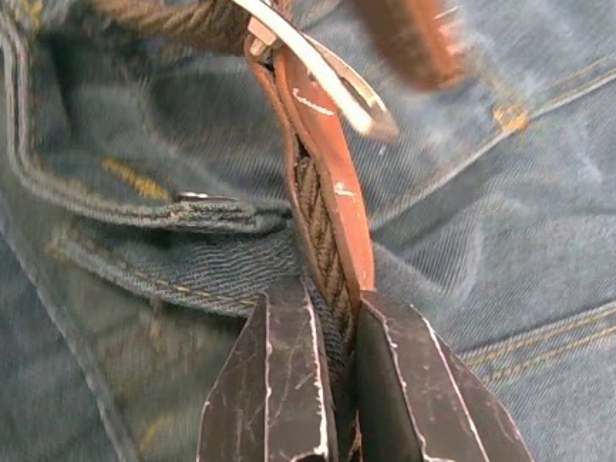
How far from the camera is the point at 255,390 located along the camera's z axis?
0.067 metres

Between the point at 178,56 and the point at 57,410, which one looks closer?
the point at 57,410

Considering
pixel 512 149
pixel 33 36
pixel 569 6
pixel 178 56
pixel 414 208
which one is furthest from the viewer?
pixel 569 6

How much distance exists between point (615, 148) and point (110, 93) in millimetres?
196

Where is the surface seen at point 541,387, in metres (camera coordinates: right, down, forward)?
(0.073, 0.049, 0.174)

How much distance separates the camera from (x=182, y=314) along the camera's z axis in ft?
0.391

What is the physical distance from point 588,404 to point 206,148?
14.5 centimetres

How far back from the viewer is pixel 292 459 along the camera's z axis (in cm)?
5.8

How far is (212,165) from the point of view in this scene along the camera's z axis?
14.2 centimetres

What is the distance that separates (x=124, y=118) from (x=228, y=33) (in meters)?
0.032

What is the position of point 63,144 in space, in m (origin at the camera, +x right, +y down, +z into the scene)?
(-0.052, -0.019, 0.117)

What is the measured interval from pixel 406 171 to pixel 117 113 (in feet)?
0.286

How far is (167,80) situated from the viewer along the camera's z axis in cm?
14.0

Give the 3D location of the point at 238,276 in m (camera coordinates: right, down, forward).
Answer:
(-0.015, 0.010, 0.118)

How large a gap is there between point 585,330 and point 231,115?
138mm

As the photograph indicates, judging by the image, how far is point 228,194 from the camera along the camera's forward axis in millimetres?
138

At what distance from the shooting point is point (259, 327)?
0.077 meters

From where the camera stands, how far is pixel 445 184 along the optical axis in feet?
0.585

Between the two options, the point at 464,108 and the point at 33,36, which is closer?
the point at 33,36

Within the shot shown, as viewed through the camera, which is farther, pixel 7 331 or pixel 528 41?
pixel 528 41

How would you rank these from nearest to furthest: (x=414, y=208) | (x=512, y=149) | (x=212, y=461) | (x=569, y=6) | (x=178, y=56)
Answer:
(x=212, y=461) → (x=178, y=56) → (x=414, y=208) → (x=512, y=149) → (x=569, y=6)

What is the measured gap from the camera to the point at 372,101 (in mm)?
100

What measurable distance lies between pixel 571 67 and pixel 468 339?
13.1cm
